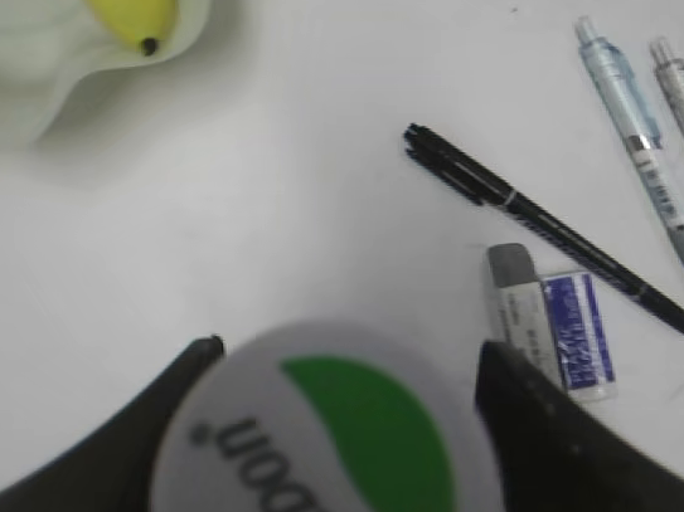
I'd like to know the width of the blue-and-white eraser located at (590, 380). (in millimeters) Close to 19 millimeters.
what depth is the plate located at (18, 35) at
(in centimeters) Approximately 25.7 centimeters.
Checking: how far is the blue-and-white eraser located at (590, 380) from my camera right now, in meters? Close to 0.243 meters.
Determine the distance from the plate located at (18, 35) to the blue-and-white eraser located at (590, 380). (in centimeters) Estimated: 26.9 centimeters.
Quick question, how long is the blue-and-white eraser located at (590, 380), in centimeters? 5.0 centimeters, roughly.
